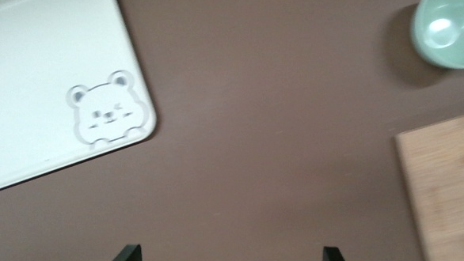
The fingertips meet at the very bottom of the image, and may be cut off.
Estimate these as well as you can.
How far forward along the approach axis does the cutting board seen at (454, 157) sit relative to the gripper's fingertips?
About 0.276 meters along the axis.
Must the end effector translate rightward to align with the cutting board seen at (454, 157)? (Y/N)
Y
